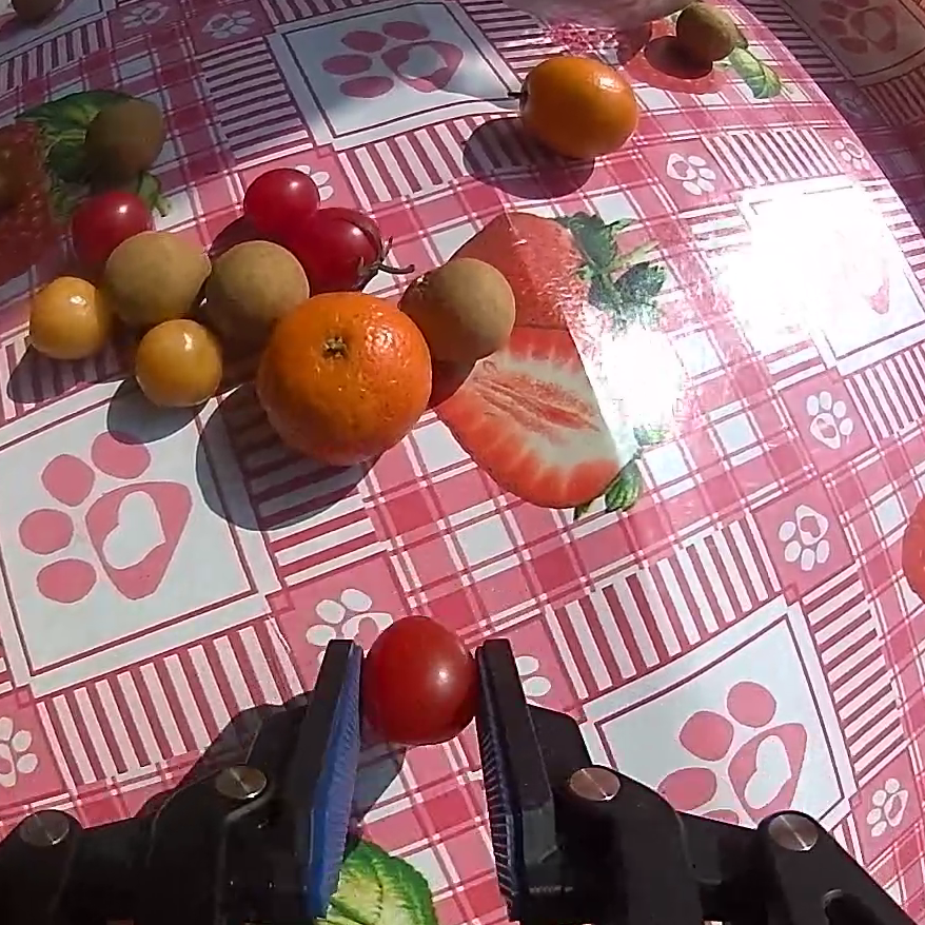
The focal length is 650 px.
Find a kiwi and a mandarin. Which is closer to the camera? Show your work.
Kiwi: at (123, 132), depth: about 15.5 cm
Mandarin: at (345, 376), depth: about 13.0 cm
Comparison: 13.0 < 15.5
Closer to the camera: mandarin
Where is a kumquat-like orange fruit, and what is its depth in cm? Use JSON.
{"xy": [578, 104], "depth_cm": 16.0}
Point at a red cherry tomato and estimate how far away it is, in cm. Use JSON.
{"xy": [421, 680], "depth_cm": 11.2}
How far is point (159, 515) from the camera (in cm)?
15.2
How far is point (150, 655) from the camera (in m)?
0.144
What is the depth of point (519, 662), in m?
0.152
